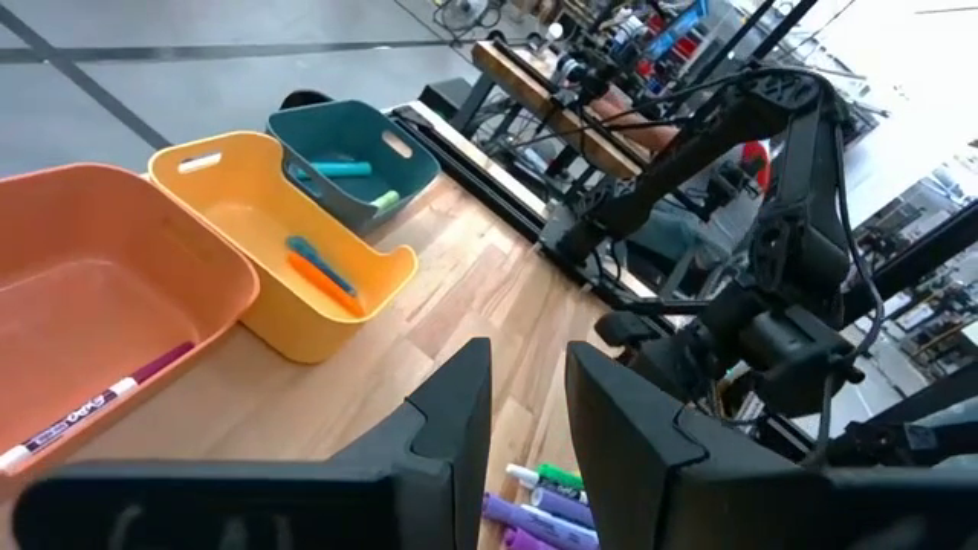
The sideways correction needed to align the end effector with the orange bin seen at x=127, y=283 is 28.3 cm to the left.
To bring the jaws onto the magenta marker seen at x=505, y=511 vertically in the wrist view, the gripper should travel 27.0 cm down.
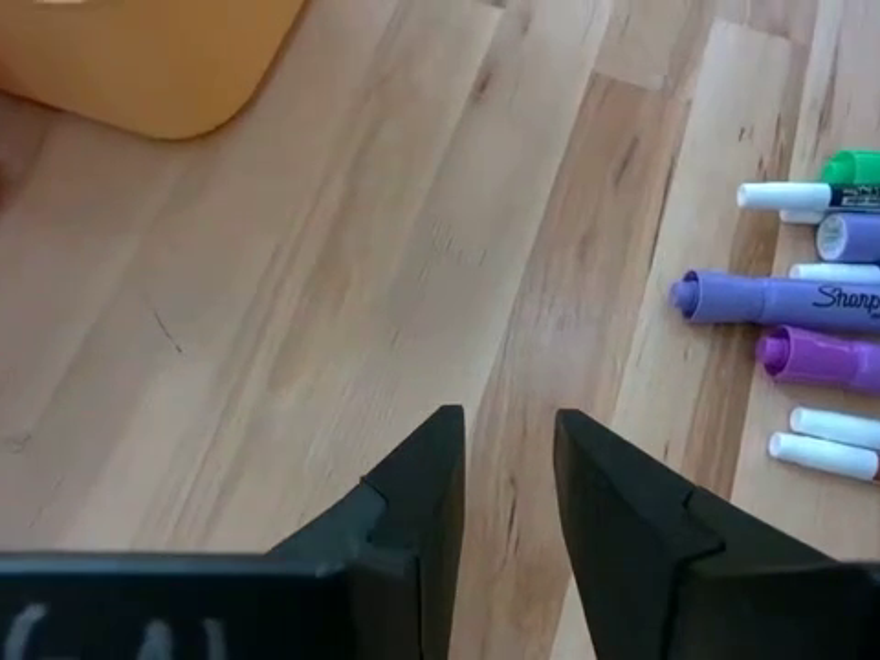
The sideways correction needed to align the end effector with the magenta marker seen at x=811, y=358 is 10.5 cm to the right.
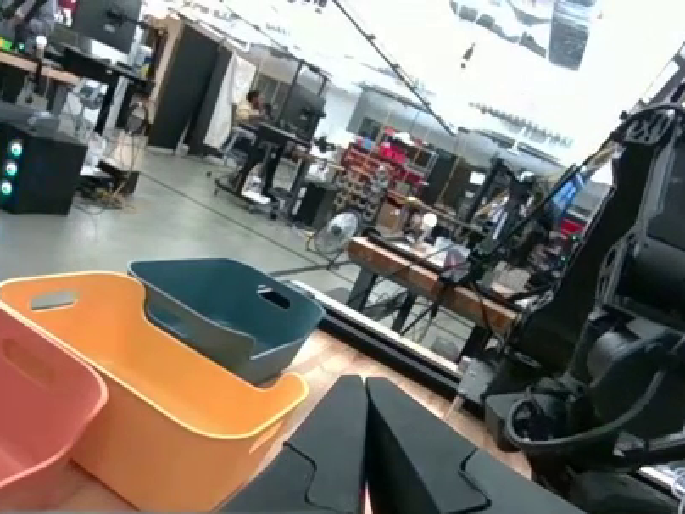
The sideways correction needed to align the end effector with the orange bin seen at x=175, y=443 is 9.1 cm to the left.
